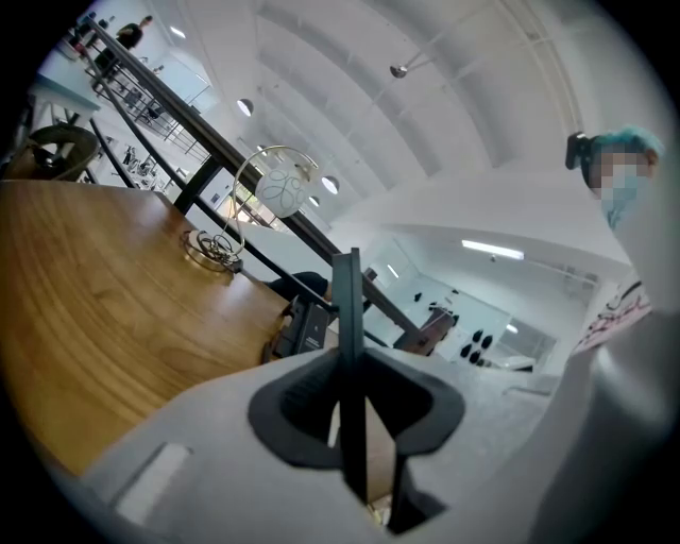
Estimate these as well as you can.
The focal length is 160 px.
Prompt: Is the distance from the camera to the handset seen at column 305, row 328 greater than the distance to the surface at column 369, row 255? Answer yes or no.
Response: no

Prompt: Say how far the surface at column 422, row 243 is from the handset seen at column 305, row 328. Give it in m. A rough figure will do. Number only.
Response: 4.4

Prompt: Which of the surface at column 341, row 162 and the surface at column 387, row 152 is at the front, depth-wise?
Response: surface at column 387, row 152

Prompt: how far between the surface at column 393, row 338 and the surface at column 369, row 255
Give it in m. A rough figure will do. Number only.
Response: 2.1

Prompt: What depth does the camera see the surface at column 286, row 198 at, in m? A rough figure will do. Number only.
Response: 0.4

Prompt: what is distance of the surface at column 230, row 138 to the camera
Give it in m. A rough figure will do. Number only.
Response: 4.2

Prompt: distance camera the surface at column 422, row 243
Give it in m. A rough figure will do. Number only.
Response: 4.2

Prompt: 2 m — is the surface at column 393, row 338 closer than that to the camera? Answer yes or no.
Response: no

